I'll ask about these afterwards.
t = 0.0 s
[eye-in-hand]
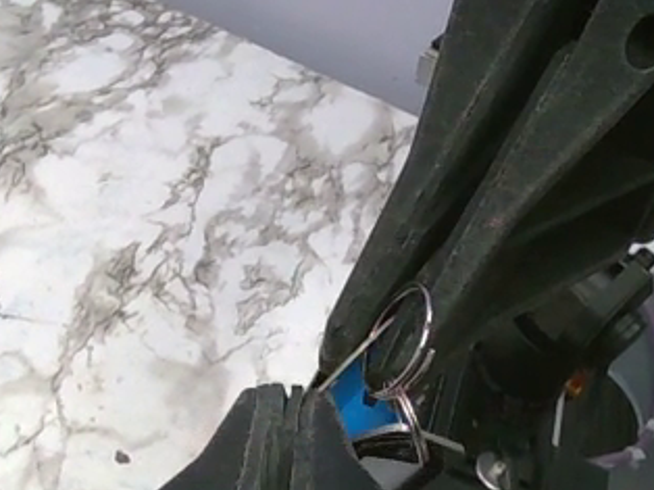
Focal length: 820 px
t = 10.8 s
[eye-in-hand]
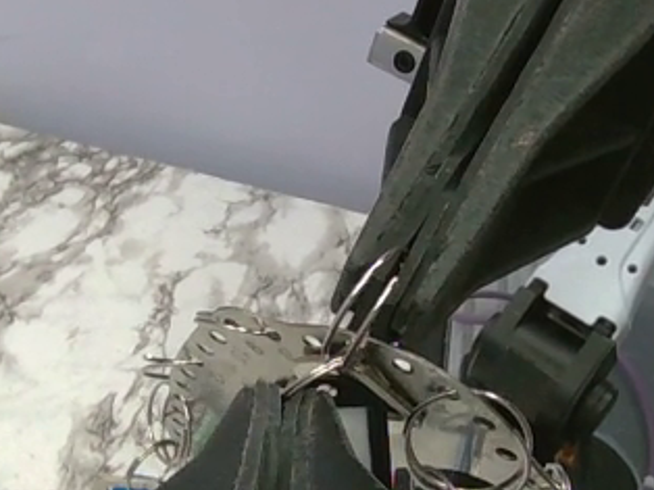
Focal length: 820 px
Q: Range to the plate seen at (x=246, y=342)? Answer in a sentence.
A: The plate seen at (x=246, y=342) has a depth from the camera of 162mm.
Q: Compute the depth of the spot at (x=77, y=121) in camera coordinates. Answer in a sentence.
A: The spot at (x=77, y=121) is at a depth of 841mm.
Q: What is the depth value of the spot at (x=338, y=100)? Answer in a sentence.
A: Relative to the camera, the spot at (x=338, y=100) sits at a depth of 779mm.
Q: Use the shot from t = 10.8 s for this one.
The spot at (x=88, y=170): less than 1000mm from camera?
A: yep
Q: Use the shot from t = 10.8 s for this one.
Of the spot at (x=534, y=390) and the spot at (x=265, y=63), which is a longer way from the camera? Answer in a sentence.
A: Depth comparison of the spot at (x=534, y=390) and the spot at (x=265, y=63): the farther is the spot at (x=265, y=63).
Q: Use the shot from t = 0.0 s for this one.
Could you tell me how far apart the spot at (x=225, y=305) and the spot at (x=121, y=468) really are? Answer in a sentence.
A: The distance from the spot at (x=225, y=305) to the spot at (x=121, y=468) is 143mm.
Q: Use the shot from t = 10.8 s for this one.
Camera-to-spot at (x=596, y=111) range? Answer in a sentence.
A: In camera coordinates, the spot at (x=596, y=111) has a depth of 163mm.
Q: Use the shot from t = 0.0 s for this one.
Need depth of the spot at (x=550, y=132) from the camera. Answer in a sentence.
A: The spot at (x=550, y=132) appears at a camera distance of 151mm.
